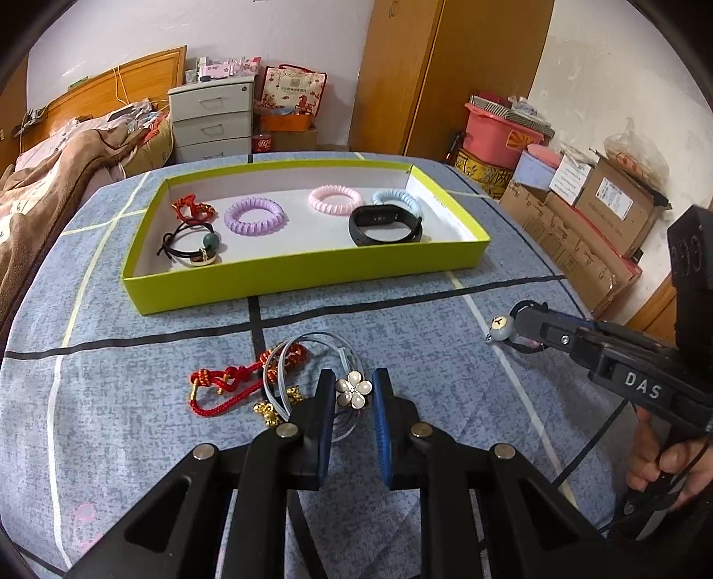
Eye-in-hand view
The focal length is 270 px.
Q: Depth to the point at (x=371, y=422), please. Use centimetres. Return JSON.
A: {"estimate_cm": 13}
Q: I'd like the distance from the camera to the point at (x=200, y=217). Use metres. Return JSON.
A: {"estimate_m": 0.21}
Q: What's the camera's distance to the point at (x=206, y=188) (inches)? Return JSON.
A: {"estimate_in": 9}
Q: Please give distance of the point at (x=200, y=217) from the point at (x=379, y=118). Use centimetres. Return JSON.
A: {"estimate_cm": 122}
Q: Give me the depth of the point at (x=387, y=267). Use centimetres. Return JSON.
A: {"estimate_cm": 19}
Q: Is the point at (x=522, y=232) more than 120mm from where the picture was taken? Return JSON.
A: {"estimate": true}
